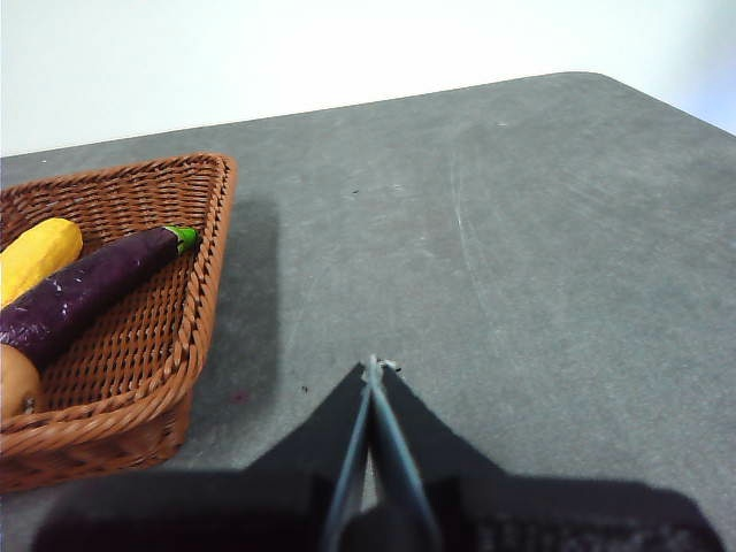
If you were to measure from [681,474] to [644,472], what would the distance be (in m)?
0.015

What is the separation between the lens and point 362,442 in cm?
10.4

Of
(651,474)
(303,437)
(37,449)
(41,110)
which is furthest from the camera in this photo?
(41,110)

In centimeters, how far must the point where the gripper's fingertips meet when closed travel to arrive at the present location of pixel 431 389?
16.5

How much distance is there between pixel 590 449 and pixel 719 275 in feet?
0.562

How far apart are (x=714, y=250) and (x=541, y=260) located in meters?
0.115

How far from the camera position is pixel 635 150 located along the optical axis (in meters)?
0.500

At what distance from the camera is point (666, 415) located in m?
0.252

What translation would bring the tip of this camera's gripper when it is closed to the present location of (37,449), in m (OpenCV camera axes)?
(-0.134, 0.039, 0.081)

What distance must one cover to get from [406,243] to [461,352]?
0.132 metres

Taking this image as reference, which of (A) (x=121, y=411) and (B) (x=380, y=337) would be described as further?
(B) (x=380, y=337)

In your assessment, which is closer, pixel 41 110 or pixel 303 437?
pixel 303 437

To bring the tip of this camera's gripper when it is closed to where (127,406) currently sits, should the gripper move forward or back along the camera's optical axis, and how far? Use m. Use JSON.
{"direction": "forward", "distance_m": 0.090}

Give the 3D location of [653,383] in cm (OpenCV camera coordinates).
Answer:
(14.2, 5.6, 26.8)

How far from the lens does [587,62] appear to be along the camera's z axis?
2.295 feet

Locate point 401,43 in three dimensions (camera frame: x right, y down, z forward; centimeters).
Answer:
(3.1, -29.4, 66.1)

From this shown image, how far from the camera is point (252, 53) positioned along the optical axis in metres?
0.645

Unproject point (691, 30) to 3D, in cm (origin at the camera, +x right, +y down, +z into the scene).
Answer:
(41.6, -32.3, 68.6)

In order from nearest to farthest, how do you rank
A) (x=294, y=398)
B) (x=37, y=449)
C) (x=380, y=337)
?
(x=37, y=449) → (x=294, y=398) → (x=380, y=337)

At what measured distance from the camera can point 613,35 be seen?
2.234ft

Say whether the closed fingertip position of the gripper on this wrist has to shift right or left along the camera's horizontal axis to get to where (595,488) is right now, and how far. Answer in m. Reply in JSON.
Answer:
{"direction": "right", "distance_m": 0.023}

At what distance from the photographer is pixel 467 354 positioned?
300 mm

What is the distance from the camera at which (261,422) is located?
27.5 centimetres

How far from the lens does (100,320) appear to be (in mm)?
341

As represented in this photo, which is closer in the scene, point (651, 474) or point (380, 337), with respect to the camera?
point (651, 474)

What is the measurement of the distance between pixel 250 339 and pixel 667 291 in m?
0.265

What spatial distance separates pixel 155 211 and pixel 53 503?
24.7 cm
